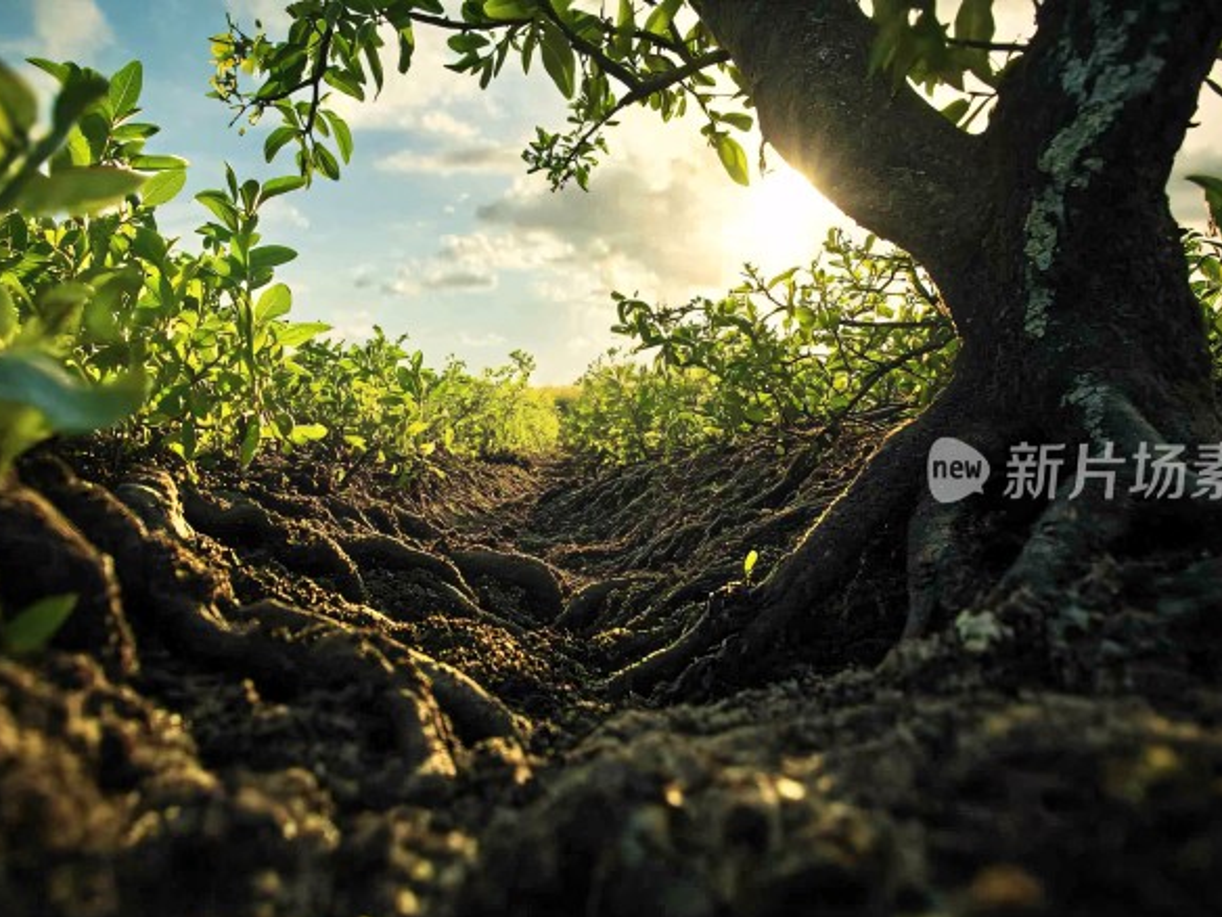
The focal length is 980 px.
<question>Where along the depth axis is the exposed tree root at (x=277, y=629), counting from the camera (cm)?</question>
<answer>75.5 cm.</answer>
